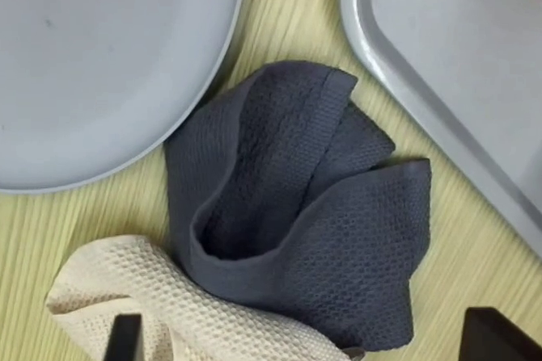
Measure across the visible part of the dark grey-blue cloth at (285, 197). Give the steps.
Physical size ≈ 16.4 cm
Endpoints: (169, 177), (428, 223)
Size in pixels = √((428 − 169)² + (223 − 177)²) = 263 px
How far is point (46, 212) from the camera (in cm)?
38.5
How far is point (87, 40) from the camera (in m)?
0.34
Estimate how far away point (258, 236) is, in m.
0.36
